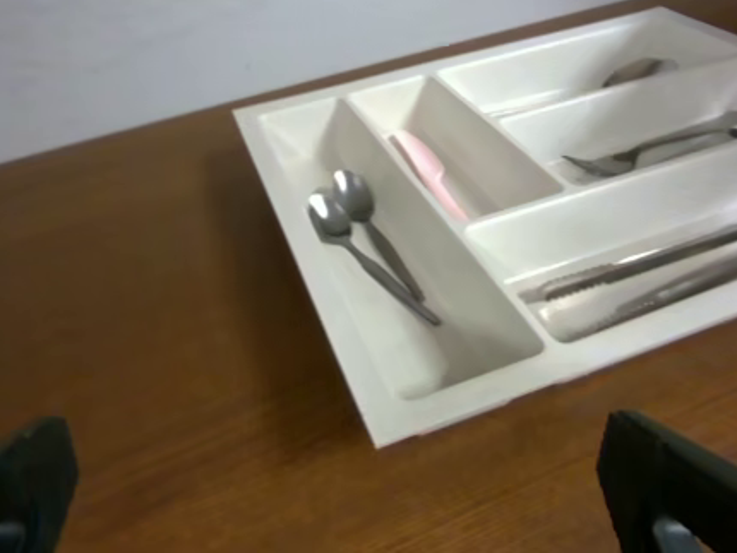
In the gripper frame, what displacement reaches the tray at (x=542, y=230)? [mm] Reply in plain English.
In the end effector's own frame, reaching the tray at (x=542, y=230) takes a move of 123 mm to the right, 69 mm down and 239 mm forward.
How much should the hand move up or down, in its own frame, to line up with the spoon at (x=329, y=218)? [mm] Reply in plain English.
The up/down move of the end effector in its own frame that lines it up with the spoon at (x=329, y=218) is 85 mm down.
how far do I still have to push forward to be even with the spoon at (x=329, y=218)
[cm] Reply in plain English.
Projected onto the approach axis, the distance from the fingertips to the spoon at (x=329, y=218) comes to 29.6 cm.
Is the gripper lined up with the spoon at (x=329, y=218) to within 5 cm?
No
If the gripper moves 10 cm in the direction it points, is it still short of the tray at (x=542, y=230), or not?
Yes
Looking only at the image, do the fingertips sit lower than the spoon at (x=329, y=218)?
Yes.
